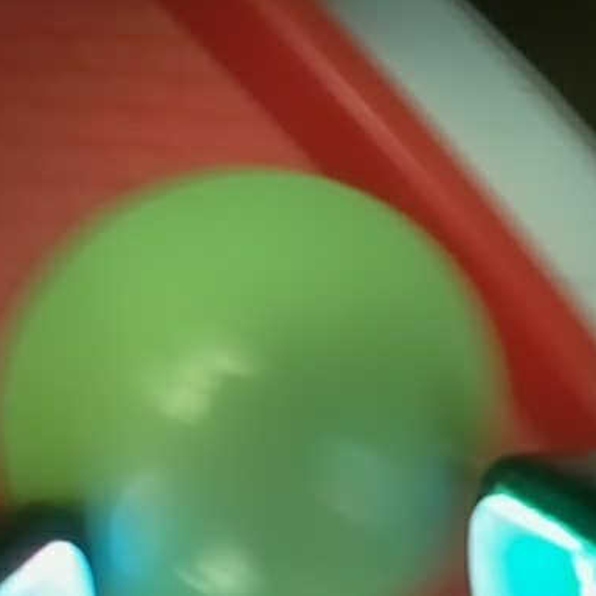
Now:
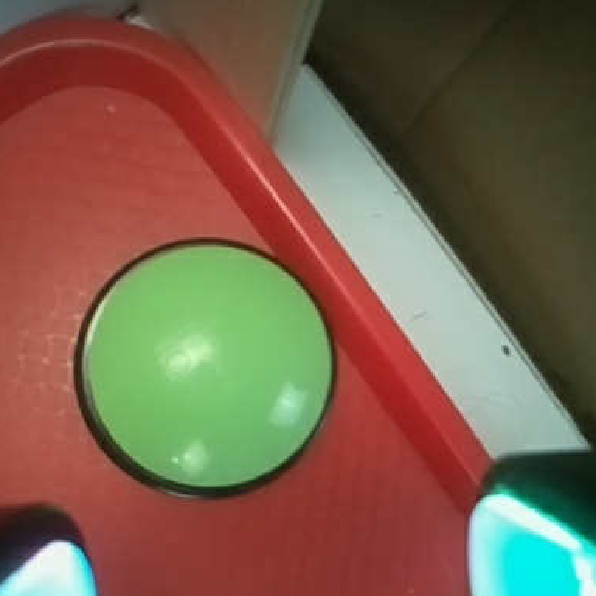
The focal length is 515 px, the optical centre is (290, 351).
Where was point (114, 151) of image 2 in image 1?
[51, 52]
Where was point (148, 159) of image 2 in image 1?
[109, 59]
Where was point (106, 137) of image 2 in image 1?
[37, 32]
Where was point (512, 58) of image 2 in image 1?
out of view
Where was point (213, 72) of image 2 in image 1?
out of view
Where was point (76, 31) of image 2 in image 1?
out of view
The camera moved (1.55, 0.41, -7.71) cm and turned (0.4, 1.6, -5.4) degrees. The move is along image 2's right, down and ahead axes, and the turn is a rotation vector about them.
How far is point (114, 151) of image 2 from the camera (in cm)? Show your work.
Same point in image 1: (51, 52)
Lens distortion: too large to triangulate
Estimated depth ≈ 18.1 cm
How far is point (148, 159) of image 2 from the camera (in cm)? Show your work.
Same point in image 1: (109, 59)
Lens distortion: too large to triangulate
Estimated depth ≈ 18.3 cm
